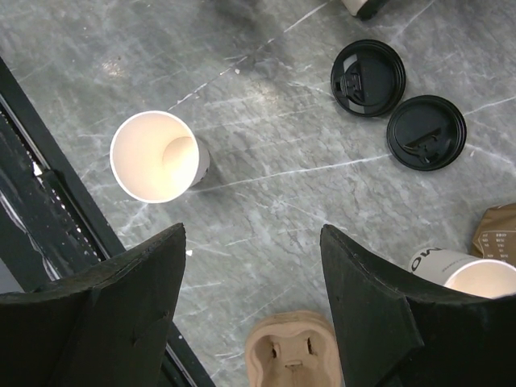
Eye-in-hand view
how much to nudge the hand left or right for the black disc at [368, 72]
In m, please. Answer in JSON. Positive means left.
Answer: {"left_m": -0.132}
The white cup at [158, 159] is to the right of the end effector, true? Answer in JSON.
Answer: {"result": false}
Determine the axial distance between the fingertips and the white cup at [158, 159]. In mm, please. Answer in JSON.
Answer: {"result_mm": 206}
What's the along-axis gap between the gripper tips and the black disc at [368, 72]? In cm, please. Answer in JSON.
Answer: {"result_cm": 28.3}
